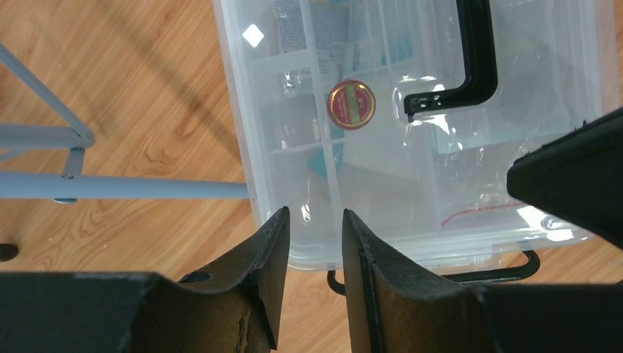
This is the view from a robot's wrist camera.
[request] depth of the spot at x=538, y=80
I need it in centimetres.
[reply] roughly 14.6 cm
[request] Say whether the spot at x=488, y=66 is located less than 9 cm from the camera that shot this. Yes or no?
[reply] no
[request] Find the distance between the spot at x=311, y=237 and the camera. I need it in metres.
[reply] roughly 0.165 m
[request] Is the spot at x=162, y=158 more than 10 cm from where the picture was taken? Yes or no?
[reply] yes
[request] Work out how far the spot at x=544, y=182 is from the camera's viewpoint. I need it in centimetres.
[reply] roughly 9.9 cm
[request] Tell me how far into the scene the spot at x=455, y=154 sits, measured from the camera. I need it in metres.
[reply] roughly 0.159 m
